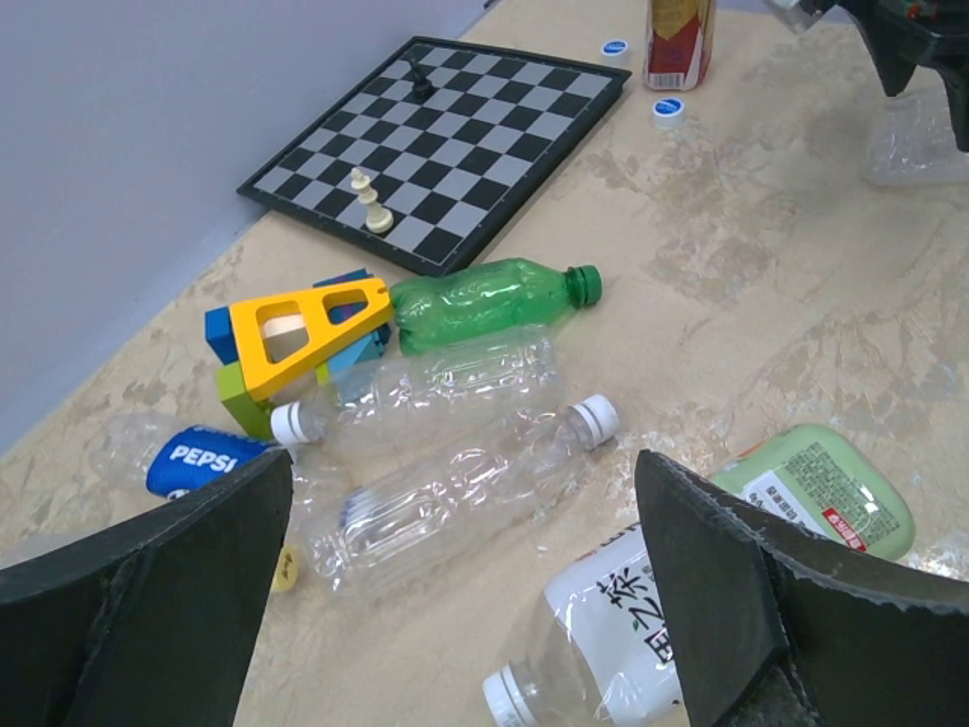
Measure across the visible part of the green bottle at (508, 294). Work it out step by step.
True size ≈ 15.9 cm
Edge pixels: (395, 320), (599, 274)
Size in pixels = sqrt((599 - 395)^2 + (320 - 274)^2) = 209 px
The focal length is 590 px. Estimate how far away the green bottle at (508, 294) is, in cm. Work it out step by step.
Depth = focal length * true size / size in pixels = 590 * 15.9 / 209 = 44.9 cm
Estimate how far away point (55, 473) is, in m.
0.504
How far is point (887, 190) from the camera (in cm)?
47.2
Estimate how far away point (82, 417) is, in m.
0.535
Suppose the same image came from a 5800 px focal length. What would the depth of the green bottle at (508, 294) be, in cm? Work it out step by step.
Depth = focal length * true size / size in pixels = 5800 * 15.9 / 209 = 441.2 cm
